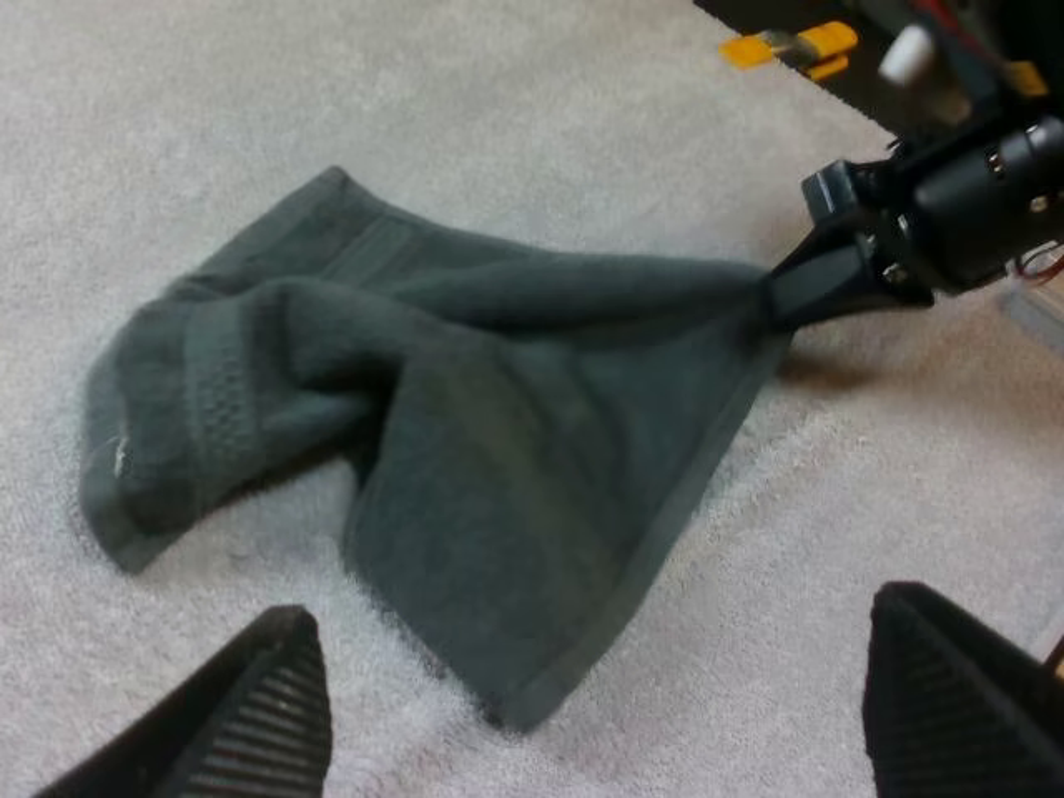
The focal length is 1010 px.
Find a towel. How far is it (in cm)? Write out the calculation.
Pixel: (534, 408)
Opposite edges: (157, 301), (688, 520)
Size in pixels = √((688 - 157)² + (520 - 301)²) = 574 px
Physical size ≈ 25.2 cm
Distance = focal length · physical size / size in pixels = 1010 · 25.2 / 574 = 44.3 cm
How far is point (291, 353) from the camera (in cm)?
42.2
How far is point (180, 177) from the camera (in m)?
0.527
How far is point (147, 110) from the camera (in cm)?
55.3
